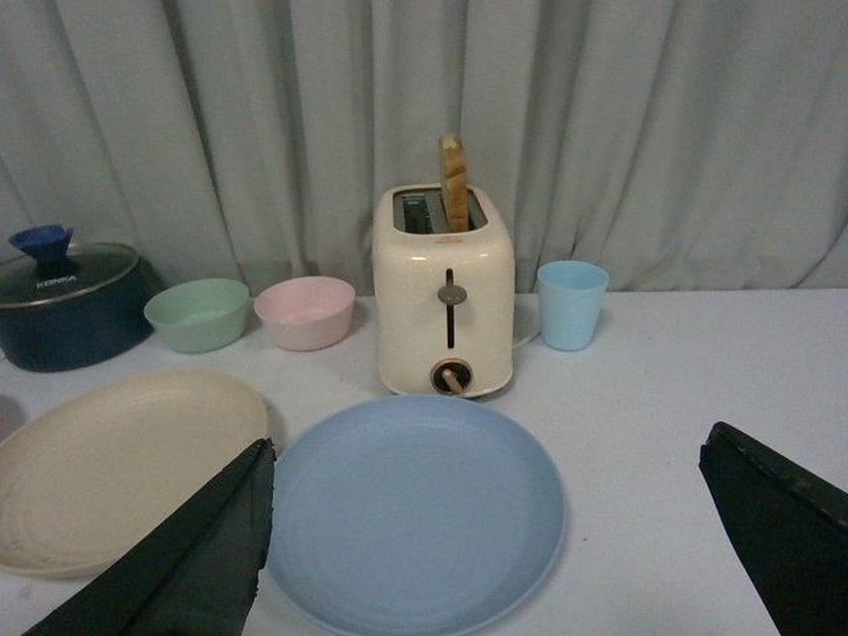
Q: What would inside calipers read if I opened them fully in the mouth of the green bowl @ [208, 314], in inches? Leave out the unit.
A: 4.3
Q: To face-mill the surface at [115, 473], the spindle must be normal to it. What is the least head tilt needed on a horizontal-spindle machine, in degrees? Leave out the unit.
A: 90
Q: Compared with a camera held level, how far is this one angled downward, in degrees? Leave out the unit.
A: 29
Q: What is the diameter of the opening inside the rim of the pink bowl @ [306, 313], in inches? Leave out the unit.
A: 4.2
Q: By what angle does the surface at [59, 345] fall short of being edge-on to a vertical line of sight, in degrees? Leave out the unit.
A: 6
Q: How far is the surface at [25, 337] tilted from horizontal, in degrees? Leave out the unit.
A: 85
